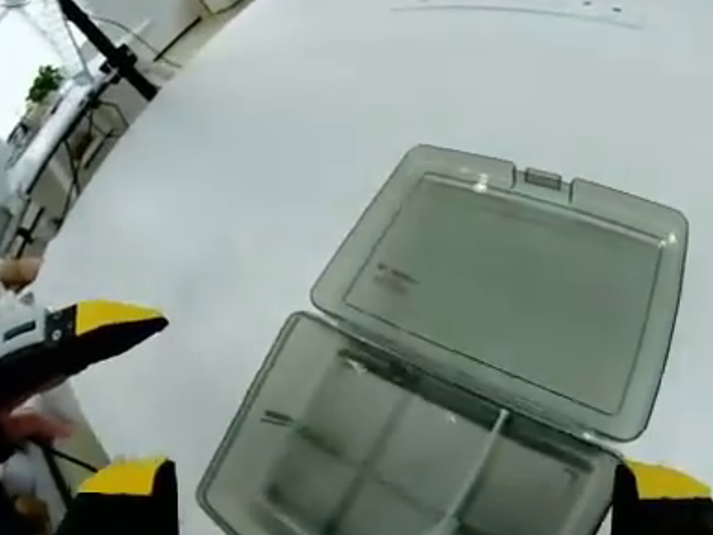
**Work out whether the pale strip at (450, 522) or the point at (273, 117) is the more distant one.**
The point at (273, 117).

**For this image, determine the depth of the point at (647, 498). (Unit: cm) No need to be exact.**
6cm.

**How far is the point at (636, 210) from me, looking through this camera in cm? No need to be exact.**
15cm.

